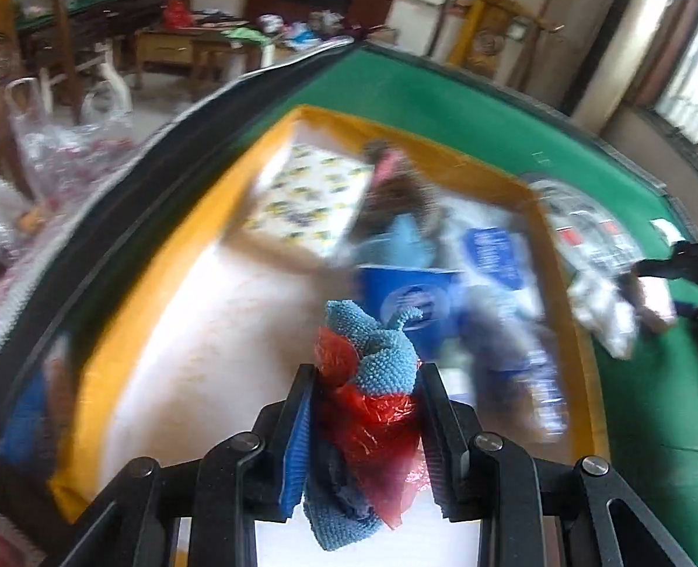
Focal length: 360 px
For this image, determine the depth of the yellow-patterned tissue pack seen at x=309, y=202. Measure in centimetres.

20.1

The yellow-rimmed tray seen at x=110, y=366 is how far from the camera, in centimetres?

11.5

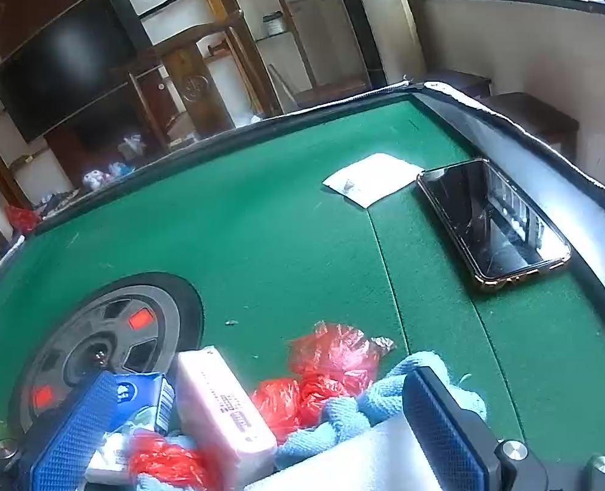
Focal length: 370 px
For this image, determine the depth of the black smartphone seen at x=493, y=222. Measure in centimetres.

25.4

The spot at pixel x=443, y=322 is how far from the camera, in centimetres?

21.3

